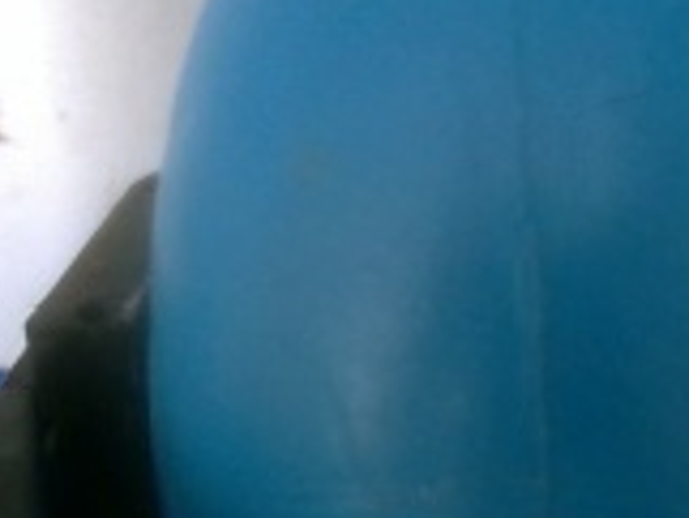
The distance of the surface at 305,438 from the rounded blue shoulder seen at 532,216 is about 0.023 m.
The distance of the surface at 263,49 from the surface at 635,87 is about 0.029 m.
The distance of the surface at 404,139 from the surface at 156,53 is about 0.215 m.
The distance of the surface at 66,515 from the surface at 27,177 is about 0.227 m.
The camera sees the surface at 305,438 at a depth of 0.067 m.
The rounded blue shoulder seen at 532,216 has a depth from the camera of 0.065 m.
